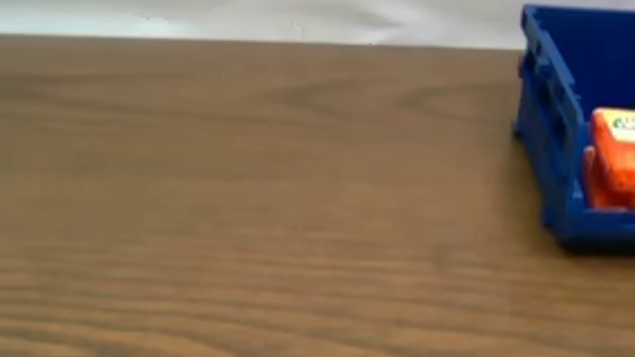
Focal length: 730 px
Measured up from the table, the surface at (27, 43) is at 0 millimetres.
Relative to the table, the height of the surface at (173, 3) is 30 millimetres.
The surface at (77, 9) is 22 millimetres above the table.
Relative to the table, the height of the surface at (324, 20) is 22 millimetres.
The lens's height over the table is 236 millimetres.
